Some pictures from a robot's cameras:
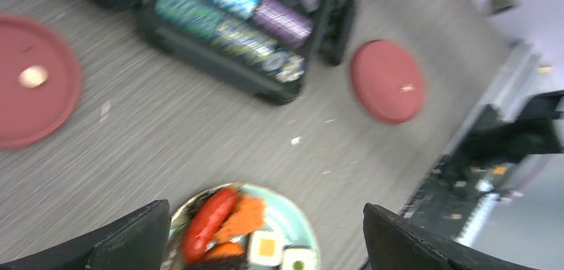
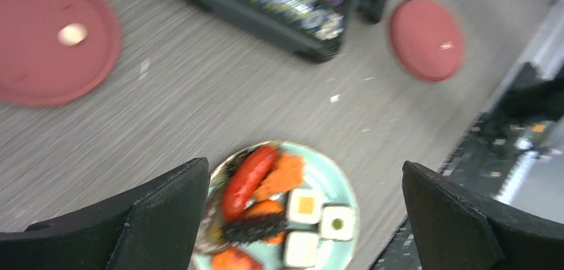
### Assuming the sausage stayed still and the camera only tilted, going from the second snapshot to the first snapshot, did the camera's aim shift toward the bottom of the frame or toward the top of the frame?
toward the top of the frame

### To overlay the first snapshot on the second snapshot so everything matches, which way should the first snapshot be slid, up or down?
up

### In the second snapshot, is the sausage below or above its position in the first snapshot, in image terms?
above

